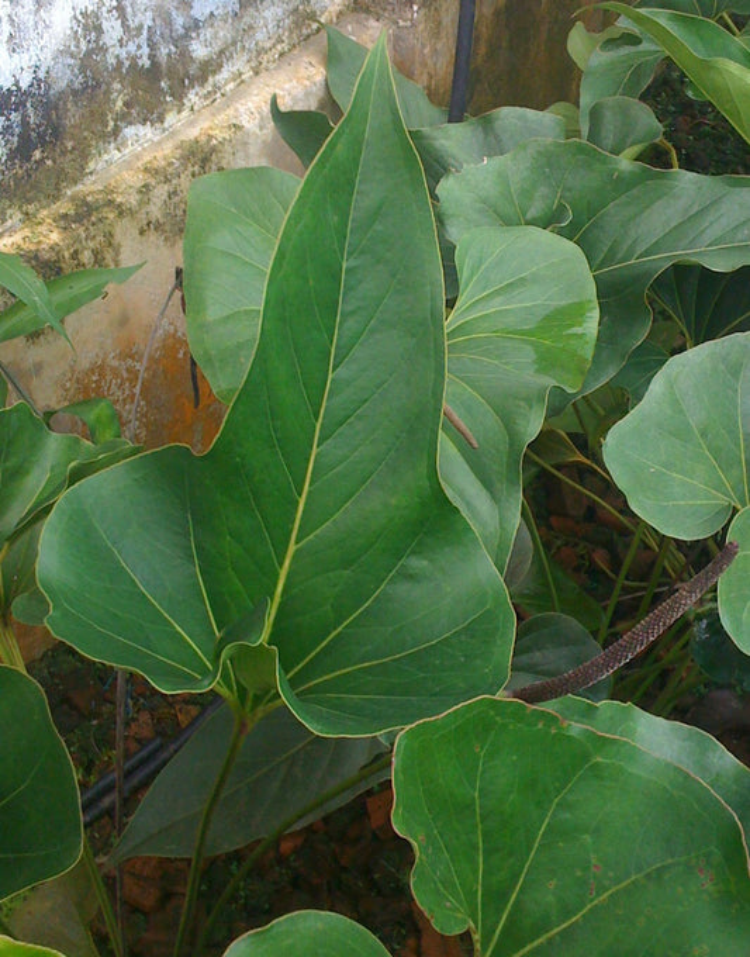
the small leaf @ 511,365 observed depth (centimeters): 100.0
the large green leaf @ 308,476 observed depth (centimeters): 82.7
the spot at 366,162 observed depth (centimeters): 76.7
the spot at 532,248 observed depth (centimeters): 103.1
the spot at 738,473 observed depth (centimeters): 97.5
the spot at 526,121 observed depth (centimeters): 123.0
